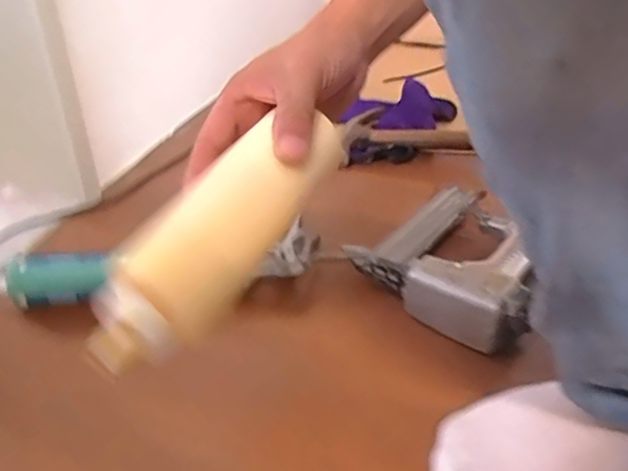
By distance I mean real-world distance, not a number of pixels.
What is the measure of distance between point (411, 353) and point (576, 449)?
0.17m

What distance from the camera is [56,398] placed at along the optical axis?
0.50 m

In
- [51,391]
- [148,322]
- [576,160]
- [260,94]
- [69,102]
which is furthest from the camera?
[69,102]

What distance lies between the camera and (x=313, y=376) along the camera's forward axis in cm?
50.4

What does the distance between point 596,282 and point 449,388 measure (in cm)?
27.1

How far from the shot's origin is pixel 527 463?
1.233ft

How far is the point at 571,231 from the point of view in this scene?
0.723ft

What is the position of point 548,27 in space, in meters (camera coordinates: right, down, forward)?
(0.056, -0.050, 0.145)

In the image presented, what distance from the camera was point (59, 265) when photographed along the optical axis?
53.8 cm

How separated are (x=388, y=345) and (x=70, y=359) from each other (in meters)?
0.31

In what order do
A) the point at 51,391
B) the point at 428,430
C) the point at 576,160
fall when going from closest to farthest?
the point at 576,160 < the point at 428,430 < the point at 51,391

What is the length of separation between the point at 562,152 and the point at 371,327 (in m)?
0.37

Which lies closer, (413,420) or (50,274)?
(413,420)

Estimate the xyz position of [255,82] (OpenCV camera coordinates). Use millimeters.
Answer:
(-40, -100, 368)

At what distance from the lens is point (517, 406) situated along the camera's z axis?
41.4cm

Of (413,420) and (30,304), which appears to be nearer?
(413,420)

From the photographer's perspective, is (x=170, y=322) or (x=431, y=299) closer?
(x=170, y=322)

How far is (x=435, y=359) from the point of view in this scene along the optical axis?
1.681 feet

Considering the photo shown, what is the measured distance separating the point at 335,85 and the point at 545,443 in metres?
0.28

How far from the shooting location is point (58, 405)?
49.5cm

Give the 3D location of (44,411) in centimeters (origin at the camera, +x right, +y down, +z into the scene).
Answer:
(-25.2, 16.4, 48.8)

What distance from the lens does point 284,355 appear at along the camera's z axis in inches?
20.60

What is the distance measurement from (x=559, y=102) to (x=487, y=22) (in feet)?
0.10
